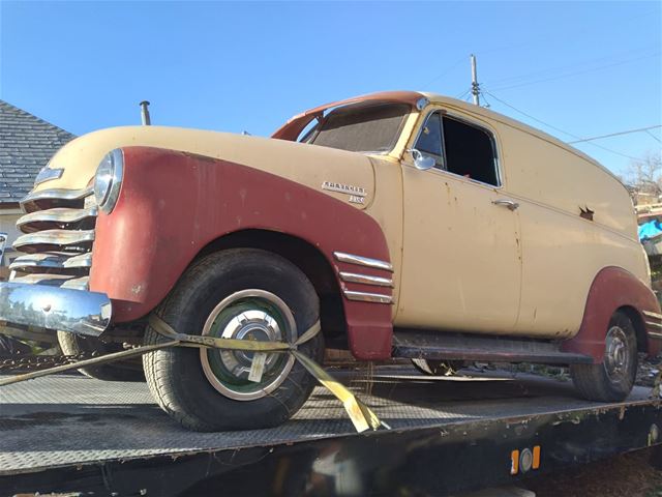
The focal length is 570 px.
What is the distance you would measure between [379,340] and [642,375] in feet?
19.8

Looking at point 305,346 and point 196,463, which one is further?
point 305,346

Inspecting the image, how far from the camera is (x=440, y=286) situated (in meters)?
3.37

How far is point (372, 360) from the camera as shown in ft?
9.84

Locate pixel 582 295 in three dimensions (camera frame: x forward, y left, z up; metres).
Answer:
(4.41, -1.93, -0.36)

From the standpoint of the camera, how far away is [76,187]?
8.78 feet

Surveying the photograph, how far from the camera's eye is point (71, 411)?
9.06 ft

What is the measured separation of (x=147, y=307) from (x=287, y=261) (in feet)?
2.20

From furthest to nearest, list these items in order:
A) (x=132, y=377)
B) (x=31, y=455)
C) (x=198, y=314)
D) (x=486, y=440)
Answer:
1. (x=132, y=377)
2. (x=486, y=440)
3. (x=198, y=314)
4. (x=31, y=455)

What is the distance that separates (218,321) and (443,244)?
155 cm

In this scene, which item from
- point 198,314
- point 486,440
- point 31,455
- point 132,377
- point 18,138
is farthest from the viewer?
point 18,138

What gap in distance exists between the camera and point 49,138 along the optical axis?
10320 mm

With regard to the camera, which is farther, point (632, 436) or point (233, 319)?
point (632, 436)

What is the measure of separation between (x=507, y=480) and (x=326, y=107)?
2665 mm

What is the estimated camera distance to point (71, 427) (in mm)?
2383

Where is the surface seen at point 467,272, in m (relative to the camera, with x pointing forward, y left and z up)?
(3.52, -0.83, -0.15)

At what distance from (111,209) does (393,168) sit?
5.25ft

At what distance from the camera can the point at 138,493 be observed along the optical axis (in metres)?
1.85

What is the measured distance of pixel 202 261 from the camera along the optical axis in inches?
95.2

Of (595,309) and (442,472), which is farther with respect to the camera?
(595,309)

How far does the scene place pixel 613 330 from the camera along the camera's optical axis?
4.66 m

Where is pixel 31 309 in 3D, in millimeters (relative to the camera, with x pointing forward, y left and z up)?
(2203, 1148, -232)

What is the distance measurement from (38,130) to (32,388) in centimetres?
852
